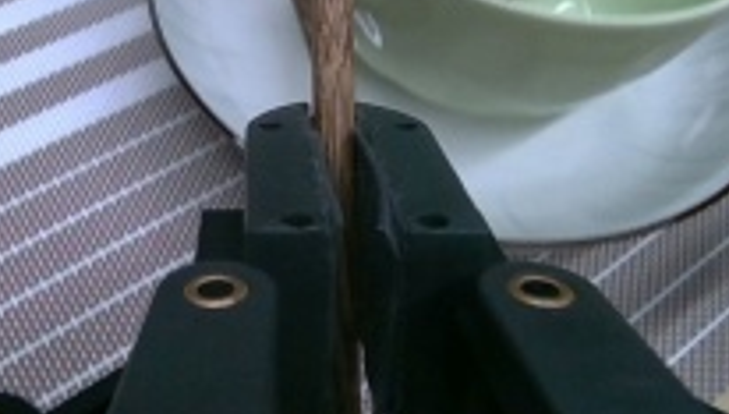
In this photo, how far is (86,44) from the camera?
0.27 m

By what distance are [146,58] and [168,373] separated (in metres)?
0.23

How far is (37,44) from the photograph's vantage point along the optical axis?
0.842 feet

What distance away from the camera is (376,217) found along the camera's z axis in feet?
0.29

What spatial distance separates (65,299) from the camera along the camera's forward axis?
212 mm

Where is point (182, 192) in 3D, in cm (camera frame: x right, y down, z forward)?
(-6.0, -0.5, 24.6)

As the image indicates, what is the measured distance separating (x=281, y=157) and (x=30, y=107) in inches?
7.06

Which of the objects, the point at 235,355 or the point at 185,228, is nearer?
the point at 235,355

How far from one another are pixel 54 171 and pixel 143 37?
0.232 ft

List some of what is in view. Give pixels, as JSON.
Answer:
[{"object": "plate", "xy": [635, 182]}]

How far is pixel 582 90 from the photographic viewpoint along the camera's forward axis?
0.26 metres

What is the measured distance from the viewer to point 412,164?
96 millimetres

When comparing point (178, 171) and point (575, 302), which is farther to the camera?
point (178, 171)

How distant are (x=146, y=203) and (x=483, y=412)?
0.588 ft

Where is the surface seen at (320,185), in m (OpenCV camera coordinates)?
(-0.005, -0.003, 0.089)

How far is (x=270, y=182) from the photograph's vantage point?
0.294 ft

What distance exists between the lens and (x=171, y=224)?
238 millimetres

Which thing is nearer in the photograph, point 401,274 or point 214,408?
point 214,408
